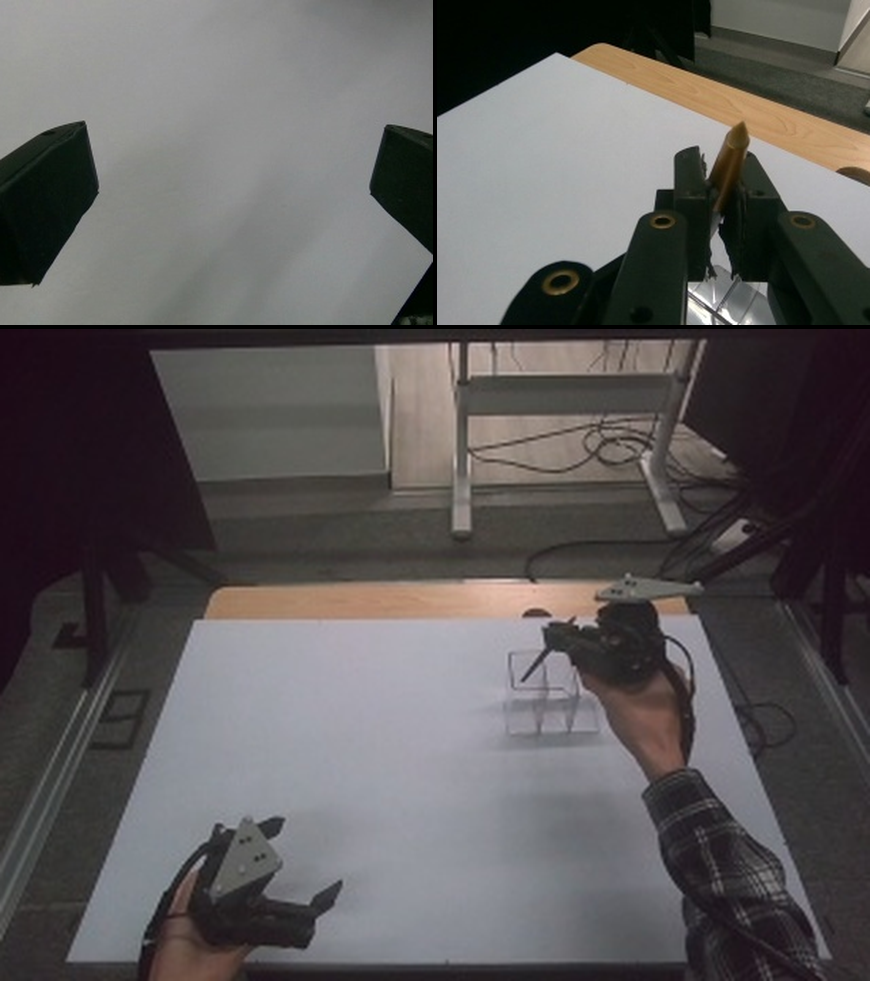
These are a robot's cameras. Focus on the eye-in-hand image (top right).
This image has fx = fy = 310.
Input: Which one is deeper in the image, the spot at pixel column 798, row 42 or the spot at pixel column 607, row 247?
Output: The spot at pixel column 798, row 42.
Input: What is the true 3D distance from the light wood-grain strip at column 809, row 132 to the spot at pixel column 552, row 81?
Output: ~40.2cm.
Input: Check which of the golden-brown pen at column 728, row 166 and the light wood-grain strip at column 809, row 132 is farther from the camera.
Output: The light wood-grain strip.
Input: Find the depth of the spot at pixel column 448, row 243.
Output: ~33.8cm.
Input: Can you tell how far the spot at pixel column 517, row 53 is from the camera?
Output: ~95.8cm.
